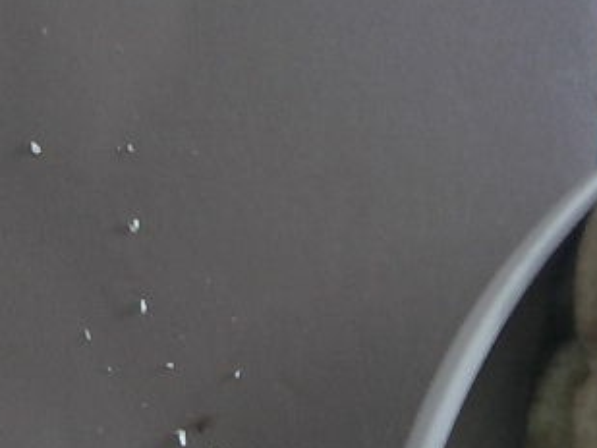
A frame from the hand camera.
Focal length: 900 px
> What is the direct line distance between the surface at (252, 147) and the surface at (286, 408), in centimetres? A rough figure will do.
7
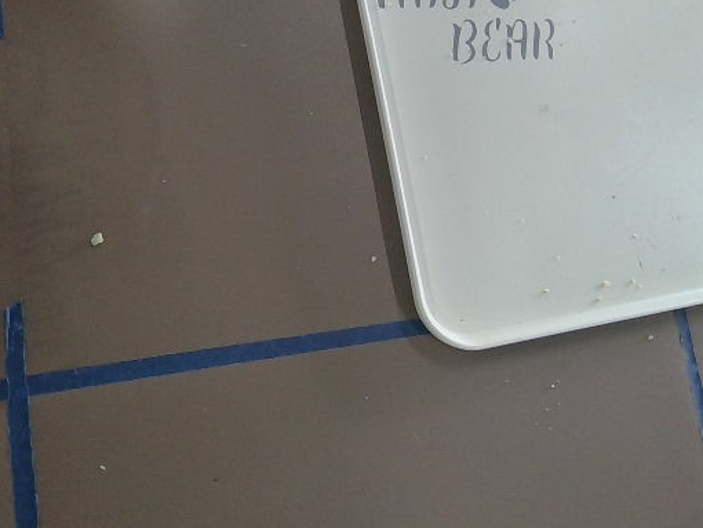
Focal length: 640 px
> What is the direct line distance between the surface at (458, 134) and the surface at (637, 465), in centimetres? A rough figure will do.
24
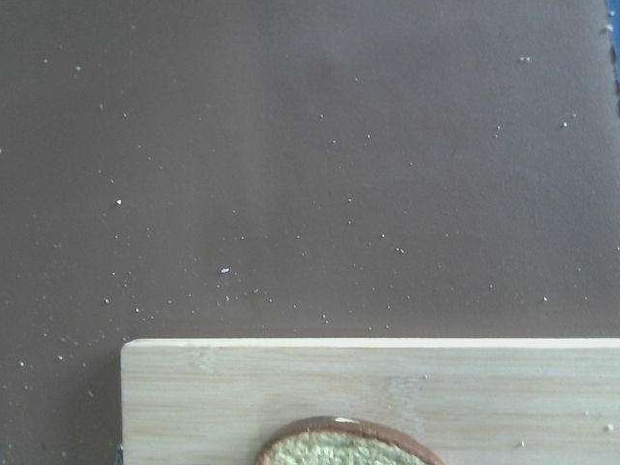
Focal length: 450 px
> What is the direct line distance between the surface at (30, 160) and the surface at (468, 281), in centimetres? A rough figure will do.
29
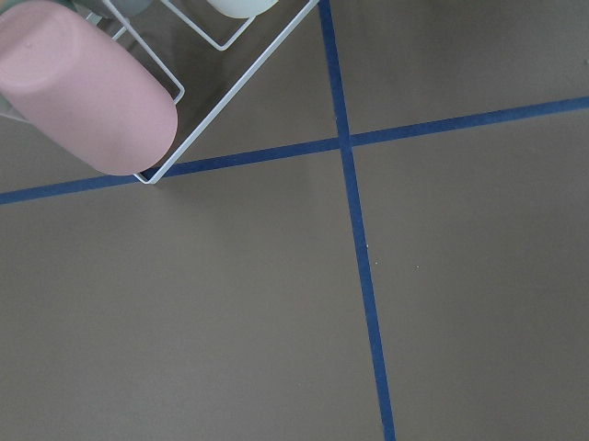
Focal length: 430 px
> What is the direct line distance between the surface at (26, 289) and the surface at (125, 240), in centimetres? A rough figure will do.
10
